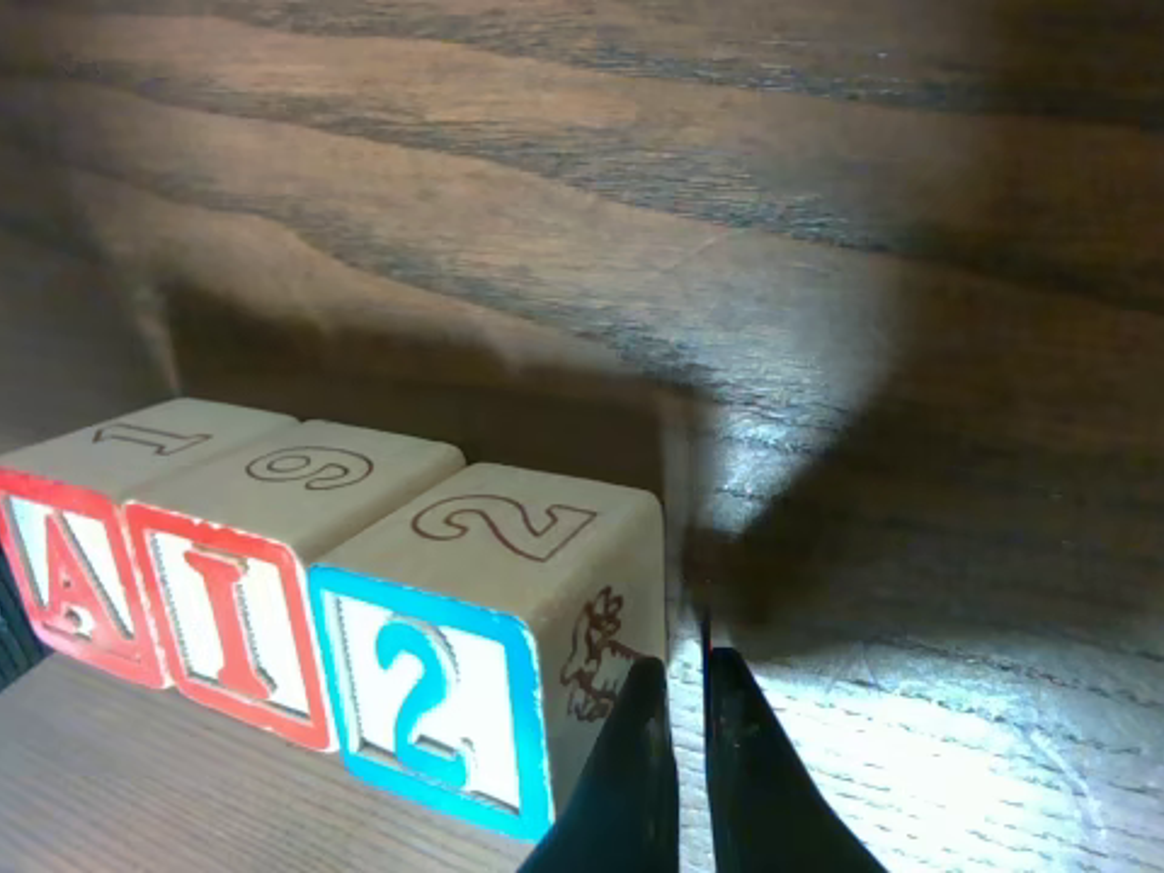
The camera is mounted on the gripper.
Edge to edge, how wide is the block at (488, 602)?
35 millimetres

What is the depth value of the cube at (56, 486)?
100 millimetres

Range to the block at (488, 602)?
77 millimetres

